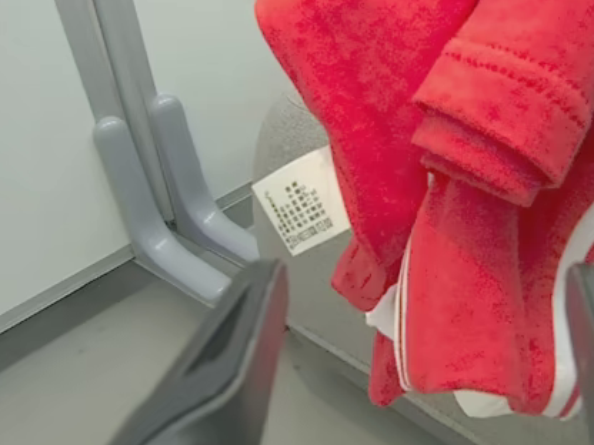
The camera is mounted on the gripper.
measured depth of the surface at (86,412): 764 millimeters.
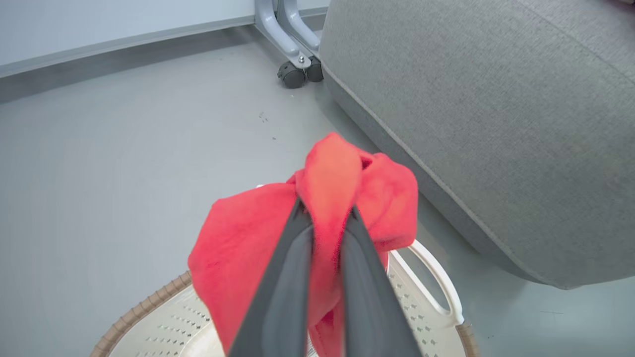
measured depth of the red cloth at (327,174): 85 millimeters.
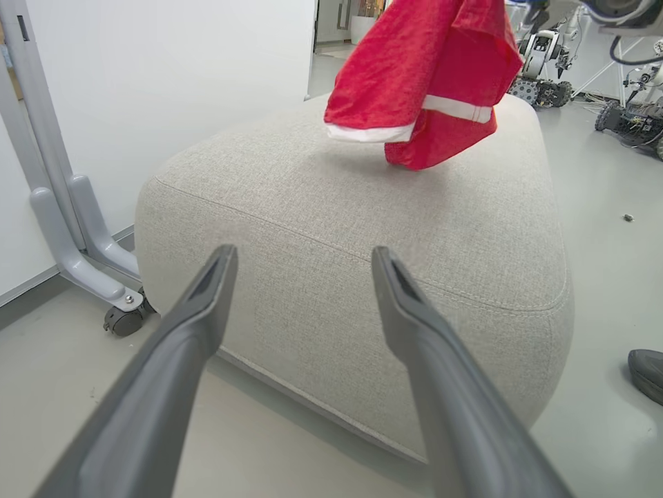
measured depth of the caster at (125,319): 575 millimeters.
